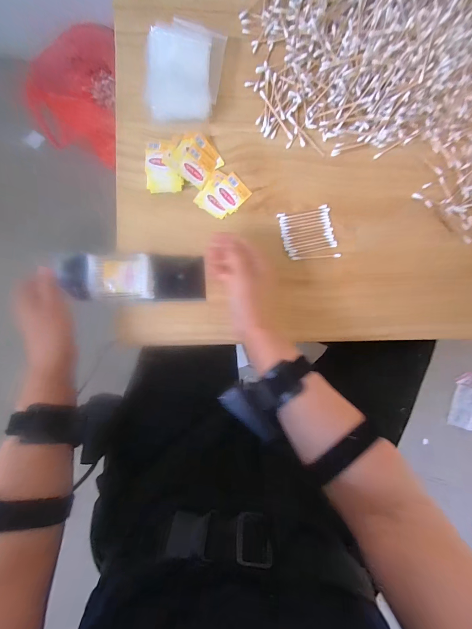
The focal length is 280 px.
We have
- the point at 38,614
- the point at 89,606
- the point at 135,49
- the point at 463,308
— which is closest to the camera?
the point at 38,614

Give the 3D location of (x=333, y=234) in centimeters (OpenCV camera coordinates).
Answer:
(13.8, -11.3, 38.9)

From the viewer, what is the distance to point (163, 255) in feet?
1.18

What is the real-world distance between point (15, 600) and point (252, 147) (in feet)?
1.70

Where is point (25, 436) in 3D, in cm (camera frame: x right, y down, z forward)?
(-19.9, 11.6, 26.1)

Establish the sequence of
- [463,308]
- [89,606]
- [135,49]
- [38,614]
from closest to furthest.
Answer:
[38,614]
[89,606]
[135,49]
[463,308]

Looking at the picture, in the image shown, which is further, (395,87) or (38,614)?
(395,87)

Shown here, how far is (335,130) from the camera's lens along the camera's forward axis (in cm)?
38.4

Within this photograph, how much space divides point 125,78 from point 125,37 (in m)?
0.06

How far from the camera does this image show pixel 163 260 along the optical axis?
0.36m

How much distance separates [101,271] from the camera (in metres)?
0.34

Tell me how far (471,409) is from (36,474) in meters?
1.28

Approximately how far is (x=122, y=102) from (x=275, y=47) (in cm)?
22.5

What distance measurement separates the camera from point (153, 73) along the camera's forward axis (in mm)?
344

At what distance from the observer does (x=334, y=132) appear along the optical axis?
38.5 cm

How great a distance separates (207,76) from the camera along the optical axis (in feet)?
1.17

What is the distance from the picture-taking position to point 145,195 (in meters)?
0.36

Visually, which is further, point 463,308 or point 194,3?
point 463,308

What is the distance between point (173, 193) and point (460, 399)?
3.912 ft

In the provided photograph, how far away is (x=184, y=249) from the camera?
0.36 metres

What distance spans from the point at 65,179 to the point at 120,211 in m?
0.97

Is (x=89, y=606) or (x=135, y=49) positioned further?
(x=135, y=49)

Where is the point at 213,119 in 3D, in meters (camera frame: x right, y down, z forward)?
(-0.030, -0.260, 0.368)
